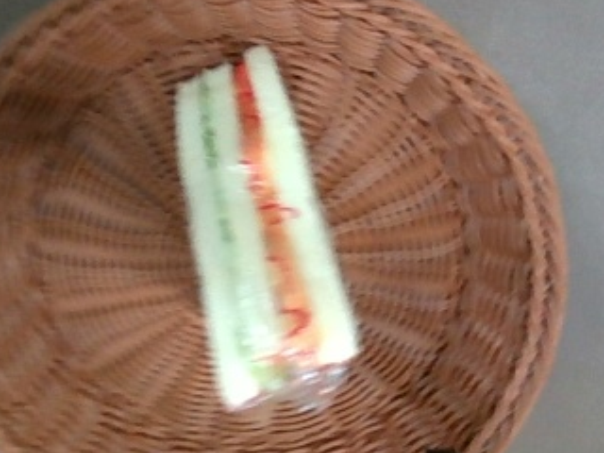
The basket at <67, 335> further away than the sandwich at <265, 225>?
yep
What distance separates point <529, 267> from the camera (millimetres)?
330
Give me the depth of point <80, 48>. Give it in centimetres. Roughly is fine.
32
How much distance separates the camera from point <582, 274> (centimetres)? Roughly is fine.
38
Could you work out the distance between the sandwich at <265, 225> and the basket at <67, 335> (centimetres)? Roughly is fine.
16
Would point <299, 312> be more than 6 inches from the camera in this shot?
yep
